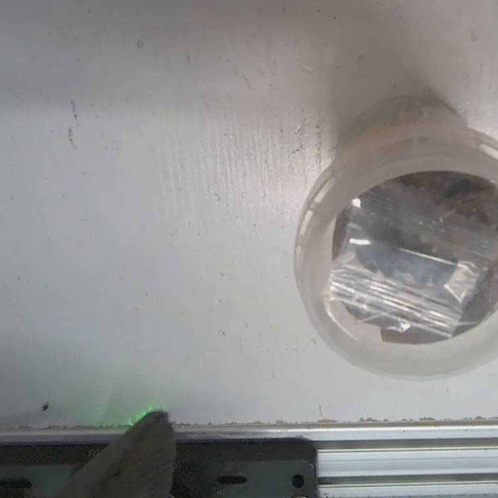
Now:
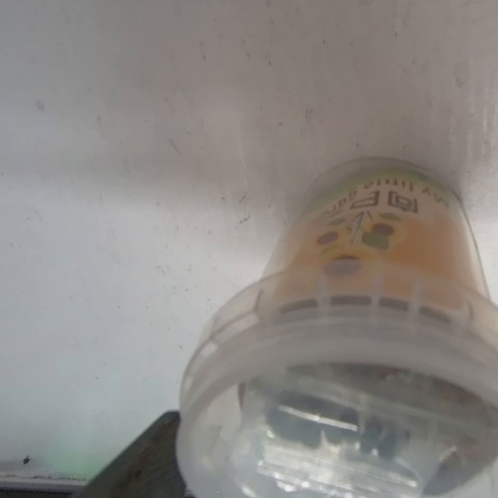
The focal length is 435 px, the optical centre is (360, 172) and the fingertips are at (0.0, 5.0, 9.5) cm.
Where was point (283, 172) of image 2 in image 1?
[333, 108]
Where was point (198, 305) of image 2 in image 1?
[245, 231]
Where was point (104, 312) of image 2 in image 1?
[157, 241]
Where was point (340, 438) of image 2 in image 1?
[406, 268]
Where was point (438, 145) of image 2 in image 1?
[454, 88]
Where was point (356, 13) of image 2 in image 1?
out of view
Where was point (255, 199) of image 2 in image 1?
[308, 132]
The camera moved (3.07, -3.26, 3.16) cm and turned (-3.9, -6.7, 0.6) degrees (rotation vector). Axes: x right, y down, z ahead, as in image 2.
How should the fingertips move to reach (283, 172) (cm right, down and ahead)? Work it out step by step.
Same point in image 1: (333, 108)
Lens distortion: small
Without the rotation = (333, 108) rotated by (3.9, 6.7, -0.6) degrees = (383, 77)
Parallax in x = 383 - 283 = 100 px
Pixels from centre = 383 - 360 = 23 px
Depth = (focal length * move right - pixels from centre * move ahead) / parallax = (435 * 3.07 - 23 * 3.16) / 100 = (1335.45 - 72.68) / 100 = 1262.77 / 100 = 12.6 cm
Right of the camera = (x - centre x) * depth / focal length = (283 - 360) * 12.6 / 435 = -2.2 cm
Down from the camera = (y - centre y) * depth / focal length = (172 - 172) * 12.6 / 435 = 0.0 cm
From the fingertips = (right, down, depth) - fingertips = (-2.2, 0.0, 12.6) - (0.0, 5.0, 9.5) = (-2.2, -5.0, 3.1) cm
Between the fingers? no
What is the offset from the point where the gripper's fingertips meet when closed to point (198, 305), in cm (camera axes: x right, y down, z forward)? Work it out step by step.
Same point in image 1: (245, 231)
Lens distortion: small
Without the rotation = (245, 231) rotated by (3.9, 6.7, -0.6) degrees = (299, 201)
Parallax in y = 201 - 305 = -104 px
Pixels from centre = 201 - 172 = 29 px
Depth = (focal length * move down - pixels from centre * move ahead) / parallax = (435 * (-3.26) - 29 * 3.16) / (-104) = (-1418.1 - 91.64) / (-104) = -1509.74 / (-104) = 14.5 cm
Right of the camera ≈ -5.4 cm
Down from the camera ≈ 4.2 cm
From the fingertips = (right, down, depth) - fingertips = (-5.4, 4.2, 14.5) - (0.0, 5.0, 9.5) = (-5.4, -0.8, 5.0) cm
Between the fingers? no
